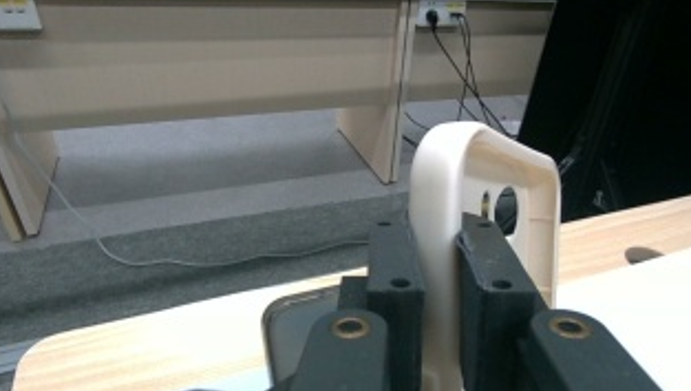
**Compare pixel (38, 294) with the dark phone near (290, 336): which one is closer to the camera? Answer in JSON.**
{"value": "dark phone near (290, 336)"}

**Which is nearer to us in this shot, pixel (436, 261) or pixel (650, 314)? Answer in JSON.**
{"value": "pixel (436, 261)"}

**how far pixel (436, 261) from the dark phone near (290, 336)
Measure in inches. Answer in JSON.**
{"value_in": 3.4}

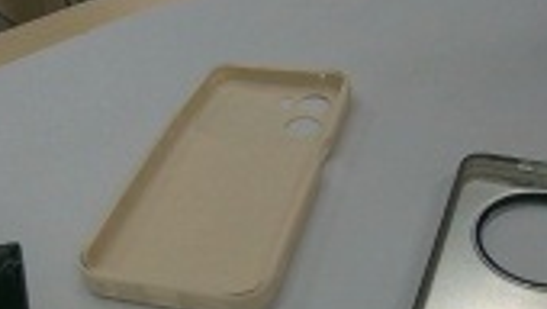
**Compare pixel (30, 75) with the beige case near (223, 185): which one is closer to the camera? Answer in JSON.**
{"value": "beige case near (223, 185)"}

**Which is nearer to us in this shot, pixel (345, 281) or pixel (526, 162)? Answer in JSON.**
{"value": "pixel (345, 281)"}

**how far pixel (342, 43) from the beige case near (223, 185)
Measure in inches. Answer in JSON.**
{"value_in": 5.9}

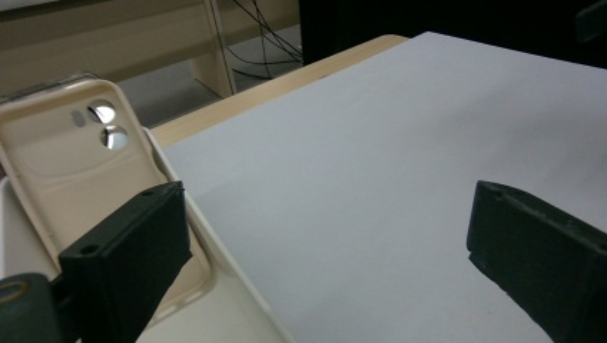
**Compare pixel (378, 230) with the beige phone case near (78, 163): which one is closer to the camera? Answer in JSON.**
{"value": "beige phone case near (78, 163)"}

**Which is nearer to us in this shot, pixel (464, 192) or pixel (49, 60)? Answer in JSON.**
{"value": "pixel (464, 192)"}

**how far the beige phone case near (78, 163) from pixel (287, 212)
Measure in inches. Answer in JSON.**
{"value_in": 6.6}

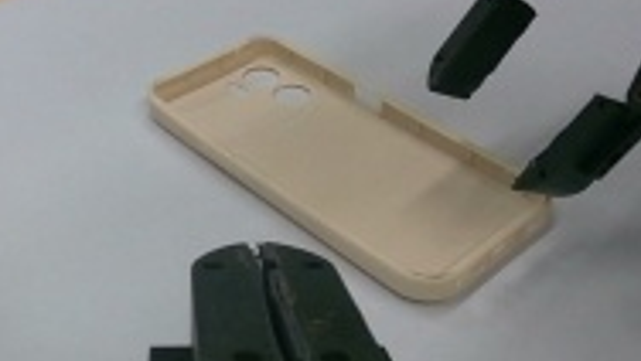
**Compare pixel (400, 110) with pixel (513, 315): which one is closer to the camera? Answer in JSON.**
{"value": "pixel (513, 315)"}

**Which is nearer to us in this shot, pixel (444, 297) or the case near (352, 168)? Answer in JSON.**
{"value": "pixel (444, 297)"}

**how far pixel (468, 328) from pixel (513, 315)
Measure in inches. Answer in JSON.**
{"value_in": 0.7}

